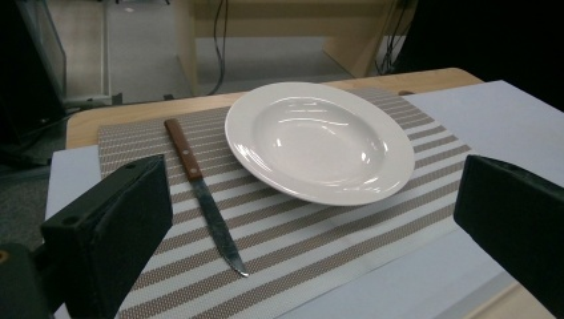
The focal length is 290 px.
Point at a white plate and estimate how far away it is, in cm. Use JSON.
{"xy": [319, 140], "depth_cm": 35.9}
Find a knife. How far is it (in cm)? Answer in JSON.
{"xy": [202, 193], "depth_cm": 27.7}
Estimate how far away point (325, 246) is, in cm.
25.9
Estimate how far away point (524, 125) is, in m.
0.482
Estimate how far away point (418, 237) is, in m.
0.281
